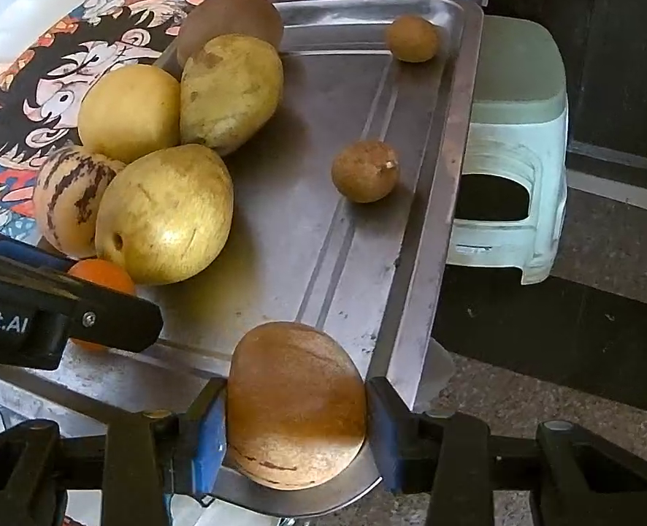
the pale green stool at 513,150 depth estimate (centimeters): 70
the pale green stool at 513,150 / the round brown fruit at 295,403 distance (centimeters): 66
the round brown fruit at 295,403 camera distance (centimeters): 13
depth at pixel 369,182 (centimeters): 22
